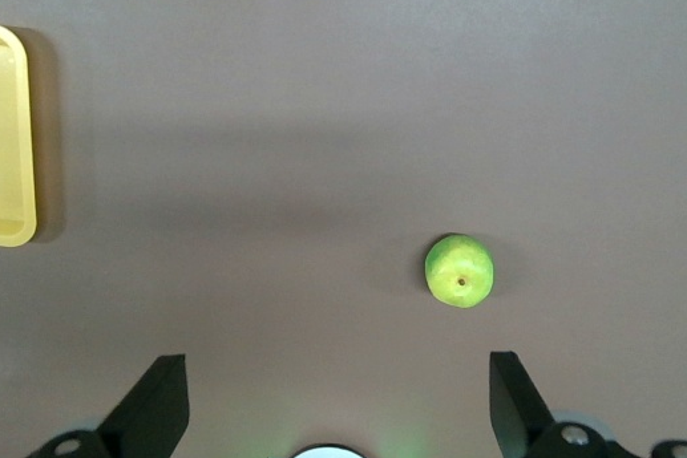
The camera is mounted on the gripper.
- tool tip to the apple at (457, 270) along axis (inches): 16.3
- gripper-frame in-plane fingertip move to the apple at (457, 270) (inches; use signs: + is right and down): [+4.4, +3.8]
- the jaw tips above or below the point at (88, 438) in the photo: above
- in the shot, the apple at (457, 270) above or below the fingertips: above
